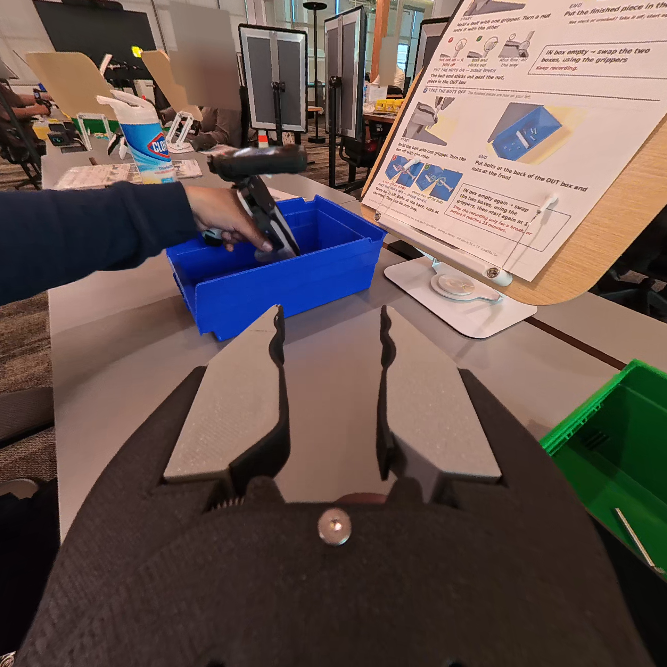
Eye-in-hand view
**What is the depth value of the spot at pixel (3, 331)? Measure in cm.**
Approximately 147.8cm.

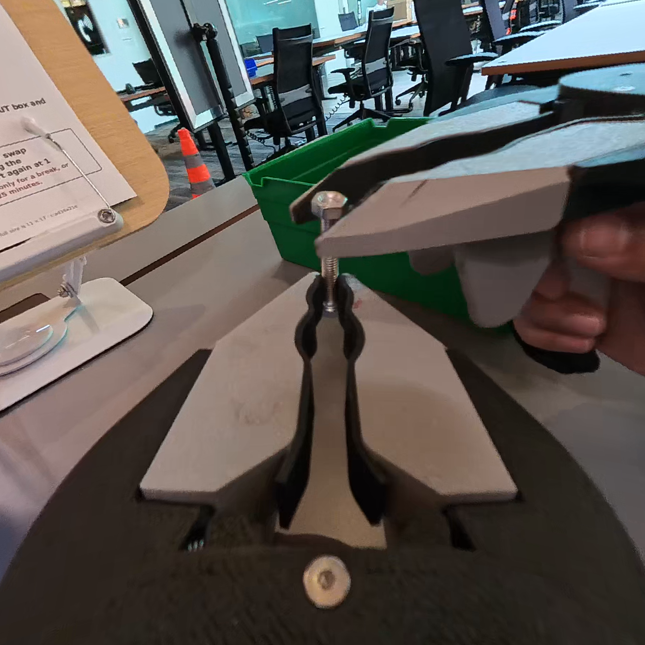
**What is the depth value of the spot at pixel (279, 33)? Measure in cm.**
Approximately 250.5cm.

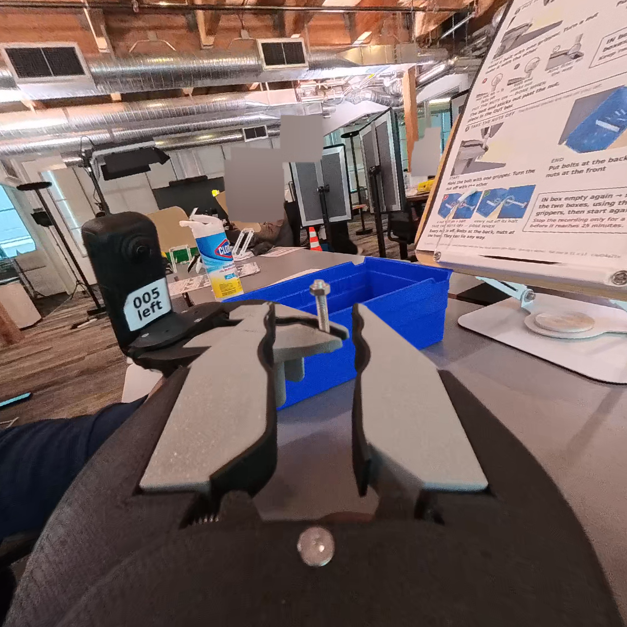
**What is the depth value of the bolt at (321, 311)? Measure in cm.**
Approximately 17.4cm.

